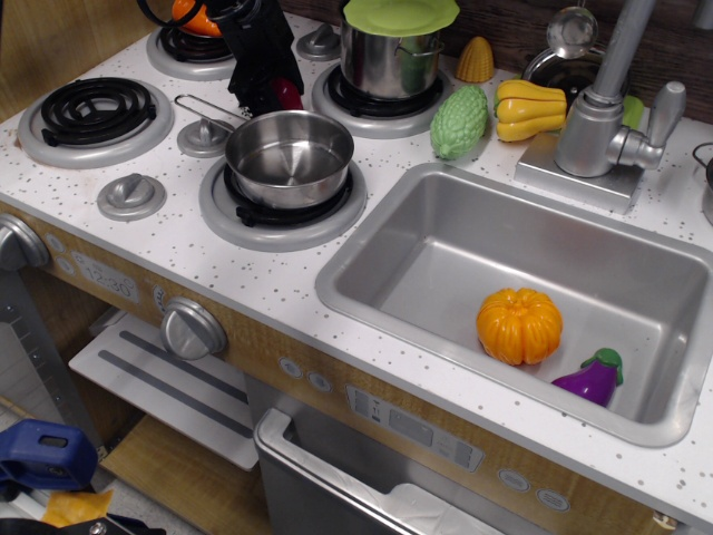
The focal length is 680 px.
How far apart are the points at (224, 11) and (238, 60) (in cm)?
4.3
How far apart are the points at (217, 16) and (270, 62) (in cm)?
5.3
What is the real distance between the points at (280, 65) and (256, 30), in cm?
6.5
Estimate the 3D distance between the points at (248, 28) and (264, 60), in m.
0.029
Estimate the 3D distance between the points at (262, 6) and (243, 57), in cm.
4.9
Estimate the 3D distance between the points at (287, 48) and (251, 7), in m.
0.044
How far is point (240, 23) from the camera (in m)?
0.529
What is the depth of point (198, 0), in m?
0.530
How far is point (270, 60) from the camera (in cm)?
54.5
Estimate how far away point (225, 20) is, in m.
0.523
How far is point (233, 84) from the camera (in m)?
0.543
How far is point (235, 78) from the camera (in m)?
0.547
